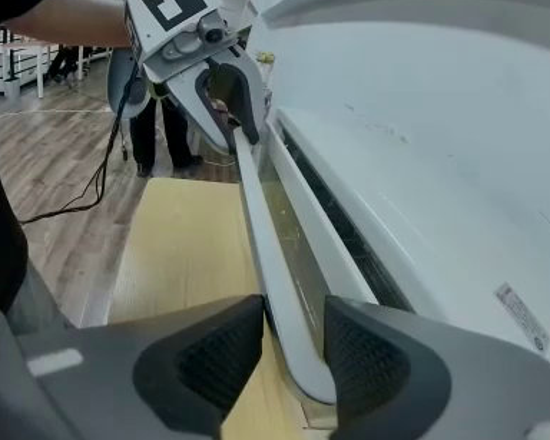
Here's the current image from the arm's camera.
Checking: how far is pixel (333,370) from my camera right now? 3.4 inches
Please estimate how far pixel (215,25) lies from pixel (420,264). 10.0 inches
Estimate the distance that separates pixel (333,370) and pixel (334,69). 41.9 inches
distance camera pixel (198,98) 7.5 inches
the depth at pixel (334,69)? 32.0 inches
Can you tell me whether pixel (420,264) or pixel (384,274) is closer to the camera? Pixel (420,264)
